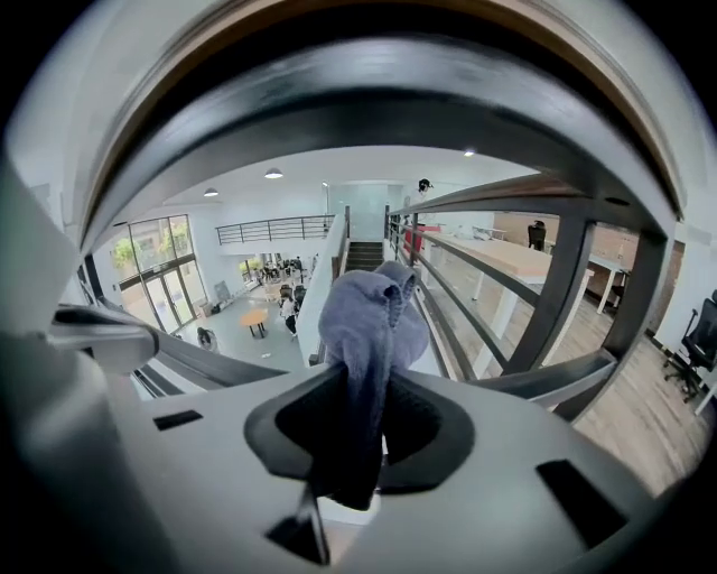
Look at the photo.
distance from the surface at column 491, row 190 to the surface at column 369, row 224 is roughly 7.5m
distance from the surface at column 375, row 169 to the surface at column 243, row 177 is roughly 5.3m
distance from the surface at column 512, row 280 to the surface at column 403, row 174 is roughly 6.2m
